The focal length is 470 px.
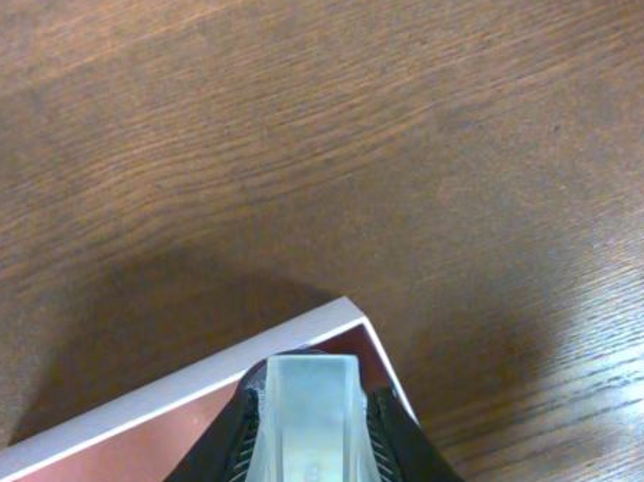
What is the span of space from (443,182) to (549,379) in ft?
0.379

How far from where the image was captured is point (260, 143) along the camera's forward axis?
0.246 m

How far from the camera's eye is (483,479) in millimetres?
237

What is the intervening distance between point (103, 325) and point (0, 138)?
0.373ft

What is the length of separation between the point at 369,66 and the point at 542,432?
0.690ft

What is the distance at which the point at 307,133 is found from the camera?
9.71 inches

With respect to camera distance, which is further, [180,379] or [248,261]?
[248,261]

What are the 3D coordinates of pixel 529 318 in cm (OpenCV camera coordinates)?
(10.7, 4.0, 24.1)

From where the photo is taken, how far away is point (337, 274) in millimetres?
242

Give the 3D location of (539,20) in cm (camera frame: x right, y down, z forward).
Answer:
(11.6, -11.8, 25.0)

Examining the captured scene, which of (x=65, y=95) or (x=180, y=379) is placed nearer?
(x=180, y=379)

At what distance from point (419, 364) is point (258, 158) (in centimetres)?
13.6

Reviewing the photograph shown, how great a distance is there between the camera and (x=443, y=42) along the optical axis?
9.83 inches

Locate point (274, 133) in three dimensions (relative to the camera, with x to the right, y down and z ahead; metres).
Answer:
(-0.025, -0.057, 0.247)

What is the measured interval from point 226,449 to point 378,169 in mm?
195

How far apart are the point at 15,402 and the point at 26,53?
7.24 inches

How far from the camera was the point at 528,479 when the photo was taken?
0.776ft

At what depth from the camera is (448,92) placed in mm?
248

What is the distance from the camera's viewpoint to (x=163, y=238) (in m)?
0.242

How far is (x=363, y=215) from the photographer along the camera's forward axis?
24.4 cm
